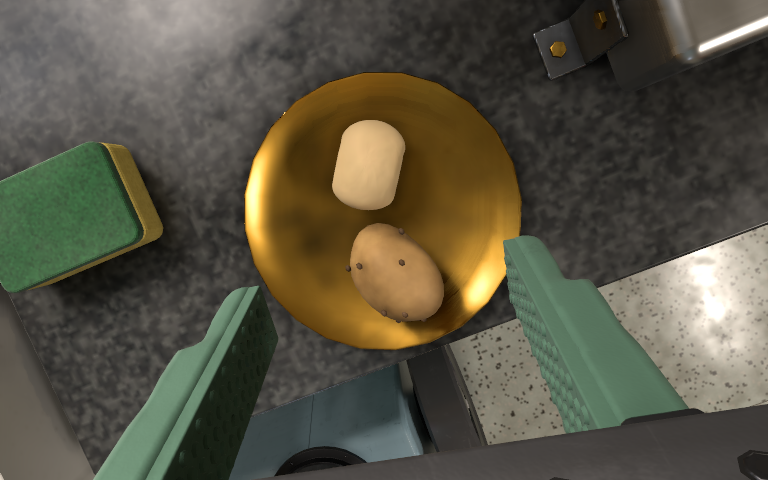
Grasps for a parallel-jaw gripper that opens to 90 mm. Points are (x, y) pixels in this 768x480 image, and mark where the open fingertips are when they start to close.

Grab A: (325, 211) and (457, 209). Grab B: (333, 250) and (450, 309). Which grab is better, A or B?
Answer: B

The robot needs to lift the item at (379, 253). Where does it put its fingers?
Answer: [[354, 309], [434, 232]]

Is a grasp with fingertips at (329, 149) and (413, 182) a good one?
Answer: Yes

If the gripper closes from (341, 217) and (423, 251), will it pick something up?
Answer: No

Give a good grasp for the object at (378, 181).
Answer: [[325, 155], [418, 177]]

